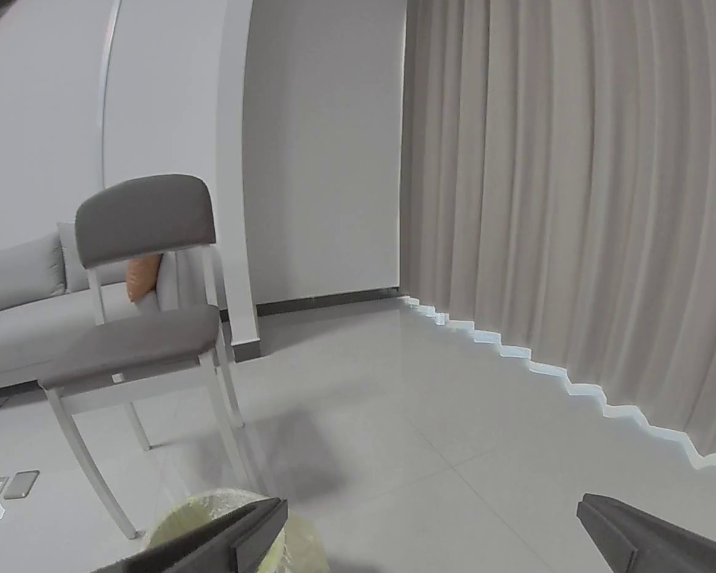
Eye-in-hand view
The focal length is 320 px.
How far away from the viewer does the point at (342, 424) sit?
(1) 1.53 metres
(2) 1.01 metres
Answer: 2
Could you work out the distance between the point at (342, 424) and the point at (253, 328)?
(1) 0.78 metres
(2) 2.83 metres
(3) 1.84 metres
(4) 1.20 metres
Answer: 1
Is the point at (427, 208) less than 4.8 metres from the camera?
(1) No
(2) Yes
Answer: 2
